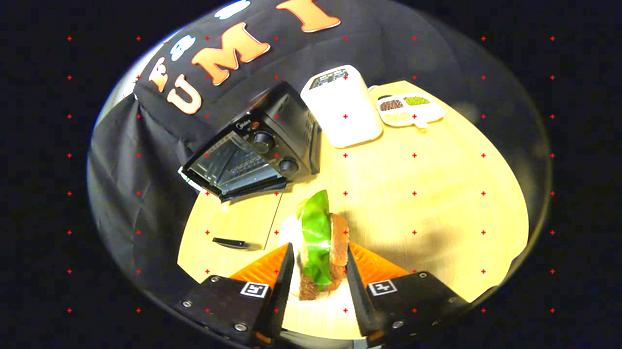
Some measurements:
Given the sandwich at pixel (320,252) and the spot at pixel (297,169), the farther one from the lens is the spot at pixel (297,169).
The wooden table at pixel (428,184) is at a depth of 20.5 cm.
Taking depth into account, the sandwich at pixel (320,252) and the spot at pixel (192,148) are 125.5 cm apart.
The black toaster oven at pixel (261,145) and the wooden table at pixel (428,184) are 27.2 cm apart.
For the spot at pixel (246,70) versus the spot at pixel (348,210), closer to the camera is the spot at pixel (348,210).
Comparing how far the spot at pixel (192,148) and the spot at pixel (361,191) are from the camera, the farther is the spot at pixel (192,148).
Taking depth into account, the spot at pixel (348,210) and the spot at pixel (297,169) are 12.6 cm apart.
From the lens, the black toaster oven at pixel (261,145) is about 23.8 cm away.
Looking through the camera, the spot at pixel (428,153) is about 23.1 cm away.
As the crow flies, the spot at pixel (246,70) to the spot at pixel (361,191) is 69.7 cm.
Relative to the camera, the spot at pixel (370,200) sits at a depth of 24.2 cm.
